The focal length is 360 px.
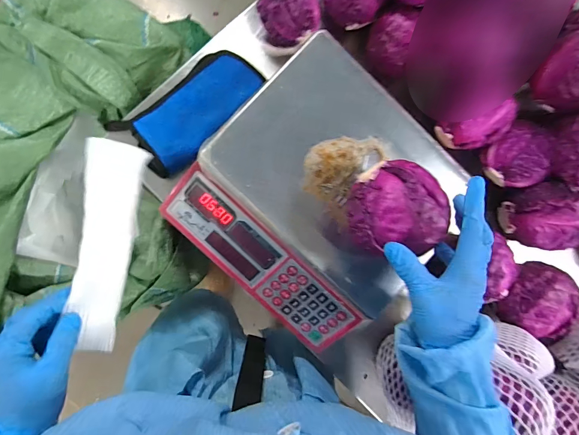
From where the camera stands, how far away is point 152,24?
57.5 cm

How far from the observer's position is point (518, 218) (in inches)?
20.49

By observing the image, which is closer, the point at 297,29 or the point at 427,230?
the point at 427,230

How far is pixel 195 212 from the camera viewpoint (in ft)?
1.539

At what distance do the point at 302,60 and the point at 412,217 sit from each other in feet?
0.766

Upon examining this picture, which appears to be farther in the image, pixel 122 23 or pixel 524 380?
pixel 122 23

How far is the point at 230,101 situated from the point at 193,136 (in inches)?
2.87

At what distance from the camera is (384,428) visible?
0.988 ft

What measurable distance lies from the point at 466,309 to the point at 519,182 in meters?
0.280

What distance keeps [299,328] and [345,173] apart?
0.729ft

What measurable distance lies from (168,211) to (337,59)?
0.947 ft

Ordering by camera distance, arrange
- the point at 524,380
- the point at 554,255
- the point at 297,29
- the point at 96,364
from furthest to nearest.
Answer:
the point at 96,364, the point at 554,255, the point at 297,29, the point at 524,380

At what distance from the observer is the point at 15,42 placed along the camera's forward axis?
562 mm

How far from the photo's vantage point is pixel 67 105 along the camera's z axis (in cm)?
61.2

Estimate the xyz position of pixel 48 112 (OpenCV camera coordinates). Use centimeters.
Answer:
(-41.9, -18.2, 61.2)

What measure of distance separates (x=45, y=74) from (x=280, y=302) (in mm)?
541

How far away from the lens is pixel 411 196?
13.79 inches

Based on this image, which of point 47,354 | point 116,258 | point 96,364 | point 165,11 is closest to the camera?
point 47,354

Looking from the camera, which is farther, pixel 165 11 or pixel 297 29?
pixel 165 11

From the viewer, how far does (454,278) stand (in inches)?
13.00

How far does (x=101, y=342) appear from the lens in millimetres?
369

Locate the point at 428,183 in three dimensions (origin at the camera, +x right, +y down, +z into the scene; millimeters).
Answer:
(140, -35, 362)

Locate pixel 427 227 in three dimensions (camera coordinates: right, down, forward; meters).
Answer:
(0.133, 0.010, 0.347)
